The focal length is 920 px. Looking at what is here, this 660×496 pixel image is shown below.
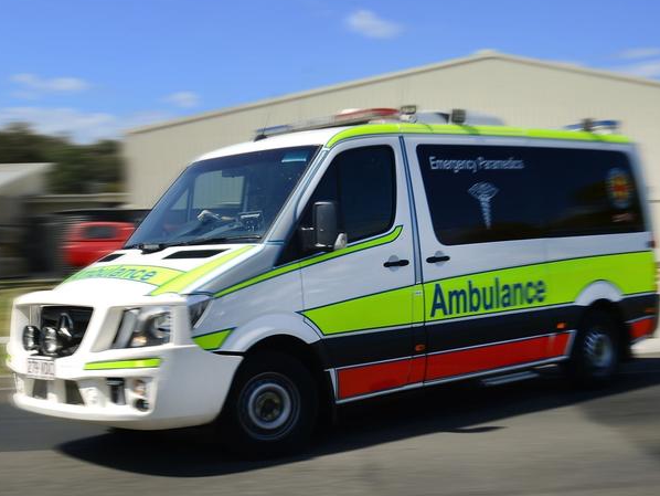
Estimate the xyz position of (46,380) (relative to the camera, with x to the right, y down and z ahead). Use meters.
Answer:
(-1.92, 0.90, 6.21)

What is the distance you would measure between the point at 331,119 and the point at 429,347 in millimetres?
2002

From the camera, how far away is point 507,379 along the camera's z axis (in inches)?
311

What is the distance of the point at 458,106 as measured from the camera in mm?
29041

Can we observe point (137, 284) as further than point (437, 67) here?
No

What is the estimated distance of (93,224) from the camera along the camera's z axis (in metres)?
22.9

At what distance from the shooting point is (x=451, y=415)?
7.76 metres

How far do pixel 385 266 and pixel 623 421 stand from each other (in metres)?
2.37

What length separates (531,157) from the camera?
8.29m

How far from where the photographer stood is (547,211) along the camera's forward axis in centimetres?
829

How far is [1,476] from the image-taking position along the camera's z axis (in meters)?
6.02

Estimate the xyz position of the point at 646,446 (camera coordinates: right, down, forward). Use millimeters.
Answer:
(2239, 1407, 6477)

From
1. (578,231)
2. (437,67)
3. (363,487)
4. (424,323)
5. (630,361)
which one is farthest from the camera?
(437,67)

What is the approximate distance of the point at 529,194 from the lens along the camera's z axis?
26.8ft

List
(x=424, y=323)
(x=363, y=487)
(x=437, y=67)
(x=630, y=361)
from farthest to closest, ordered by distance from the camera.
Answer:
(x=437, y=67) > (x=630, y=361) > (x=424, y=323) > (x=363, y=487)

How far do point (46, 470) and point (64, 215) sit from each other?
1988 cm

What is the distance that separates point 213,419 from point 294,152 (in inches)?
81.7

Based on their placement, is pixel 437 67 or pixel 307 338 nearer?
pixel 307 338

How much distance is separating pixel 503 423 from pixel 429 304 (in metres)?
1.18

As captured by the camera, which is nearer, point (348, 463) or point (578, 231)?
point (348, 463)

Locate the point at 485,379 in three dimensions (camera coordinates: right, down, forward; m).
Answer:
(1.32, 1.12, 7.77)

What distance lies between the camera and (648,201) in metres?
9.30

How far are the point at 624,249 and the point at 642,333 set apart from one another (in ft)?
3.04
